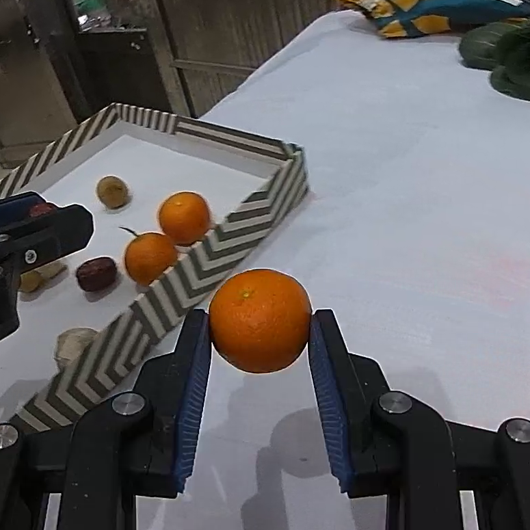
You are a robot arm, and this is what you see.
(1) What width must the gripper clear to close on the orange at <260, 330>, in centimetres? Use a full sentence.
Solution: The estimated width of the orange at <260, 330> is 2.9 cm.
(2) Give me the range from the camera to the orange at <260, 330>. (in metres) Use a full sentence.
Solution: From the viewpoint of this photo, the orange at <260, 330> is 0.112 m away.
